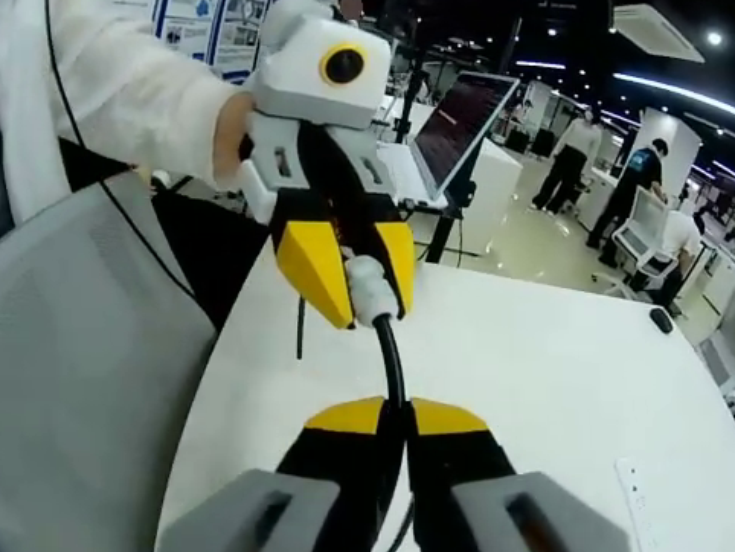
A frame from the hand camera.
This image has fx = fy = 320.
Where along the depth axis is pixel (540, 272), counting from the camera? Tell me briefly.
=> 89.5 inches or so.
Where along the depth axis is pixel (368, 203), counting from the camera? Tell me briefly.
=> 6.4 inches or so.
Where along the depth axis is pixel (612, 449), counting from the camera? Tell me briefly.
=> 12.9 inches or so.
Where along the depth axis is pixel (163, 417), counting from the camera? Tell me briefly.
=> 11.0 inches or so.
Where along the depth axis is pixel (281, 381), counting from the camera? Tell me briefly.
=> 14.3 inches or so.
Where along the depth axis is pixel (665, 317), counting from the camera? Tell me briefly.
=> 24.6 inches or so.
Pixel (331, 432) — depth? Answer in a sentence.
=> That's 3.4 inches.
